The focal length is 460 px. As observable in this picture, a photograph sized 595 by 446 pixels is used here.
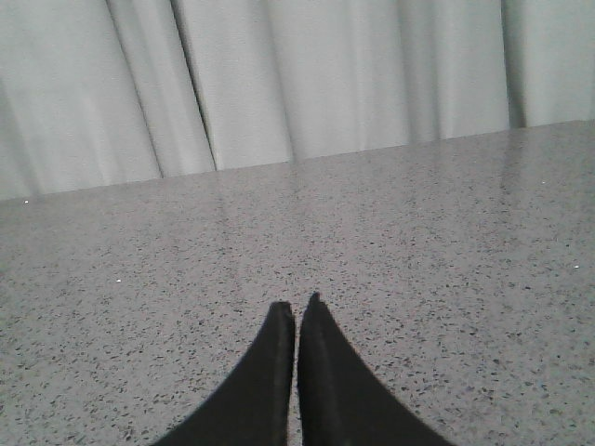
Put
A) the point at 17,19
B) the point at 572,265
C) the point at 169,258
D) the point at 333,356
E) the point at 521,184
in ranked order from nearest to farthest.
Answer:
1. the point at 333,356
2. the point at 572,265
3. the point at 169,258
4. the point at 521,184
5. the point at 17,19

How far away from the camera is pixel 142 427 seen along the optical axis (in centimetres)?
21.8

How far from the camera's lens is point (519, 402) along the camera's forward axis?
8.02 inches

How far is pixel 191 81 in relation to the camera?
575 millimetres

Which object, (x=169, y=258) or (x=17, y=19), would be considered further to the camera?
(x=17, y=19)

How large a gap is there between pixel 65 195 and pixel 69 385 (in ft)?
1.318

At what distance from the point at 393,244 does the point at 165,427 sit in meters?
0.208

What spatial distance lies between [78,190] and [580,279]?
0.573m

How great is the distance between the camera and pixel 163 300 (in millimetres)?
324

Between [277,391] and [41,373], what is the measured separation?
0.247 meters

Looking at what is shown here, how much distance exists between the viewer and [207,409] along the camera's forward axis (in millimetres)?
69

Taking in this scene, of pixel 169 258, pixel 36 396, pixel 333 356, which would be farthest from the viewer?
pixel 169 258

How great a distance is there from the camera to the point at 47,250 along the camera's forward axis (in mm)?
435

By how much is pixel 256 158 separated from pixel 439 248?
1.075ft

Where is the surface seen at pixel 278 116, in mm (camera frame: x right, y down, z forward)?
(-26, -115, 598)

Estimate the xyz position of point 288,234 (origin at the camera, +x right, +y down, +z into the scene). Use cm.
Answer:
(-0.8, 2.6, 39.9)

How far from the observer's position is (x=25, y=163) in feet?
2.001

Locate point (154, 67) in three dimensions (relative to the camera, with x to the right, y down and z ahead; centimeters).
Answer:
(-17.6, -16.8, 56.4)

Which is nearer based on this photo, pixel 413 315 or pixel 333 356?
pixel 333 356

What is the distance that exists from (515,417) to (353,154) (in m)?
0.438

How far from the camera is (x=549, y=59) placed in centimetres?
58.6

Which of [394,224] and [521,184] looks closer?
[394,224]

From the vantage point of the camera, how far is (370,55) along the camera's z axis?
55.6 centimetres
